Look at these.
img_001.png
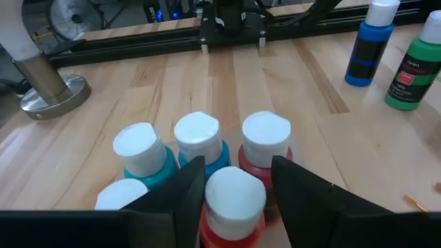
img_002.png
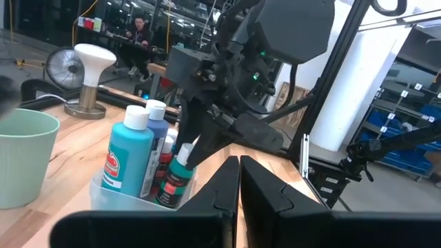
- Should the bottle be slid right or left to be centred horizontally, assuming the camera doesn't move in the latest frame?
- Right
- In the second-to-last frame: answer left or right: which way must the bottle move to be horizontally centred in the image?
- Left
